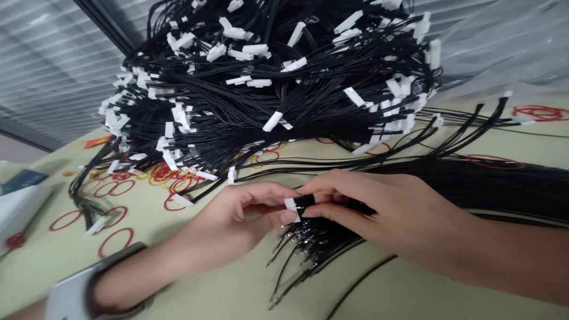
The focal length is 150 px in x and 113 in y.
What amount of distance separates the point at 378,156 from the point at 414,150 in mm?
47

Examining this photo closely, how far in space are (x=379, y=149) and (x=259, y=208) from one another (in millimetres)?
189

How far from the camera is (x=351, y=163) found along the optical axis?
0.204 m

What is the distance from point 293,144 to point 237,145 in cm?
9.3

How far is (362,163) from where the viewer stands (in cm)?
20.3

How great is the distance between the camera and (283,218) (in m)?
0.133

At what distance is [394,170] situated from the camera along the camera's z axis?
175 millimetres

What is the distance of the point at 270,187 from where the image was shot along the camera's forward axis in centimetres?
13.8

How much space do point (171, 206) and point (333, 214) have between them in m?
0.199

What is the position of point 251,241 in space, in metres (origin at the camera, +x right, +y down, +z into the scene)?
(-0.024, 0.075, 0.106)

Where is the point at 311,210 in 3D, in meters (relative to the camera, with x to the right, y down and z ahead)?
(0.022, 0.056, 0.130)

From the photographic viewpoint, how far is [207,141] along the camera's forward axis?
193 millimetres

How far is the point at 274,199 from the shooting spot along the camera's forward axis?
0.157 meters

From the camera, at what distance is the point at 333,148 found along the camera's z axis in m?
0.231

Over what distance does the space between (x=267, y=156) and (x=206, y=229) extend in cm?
15.3

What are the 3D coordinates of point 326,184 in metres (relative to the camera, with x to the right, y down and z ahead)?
(0.027, 0.021, 0.101)

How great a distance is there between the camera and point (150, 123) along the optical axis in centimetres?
25.1
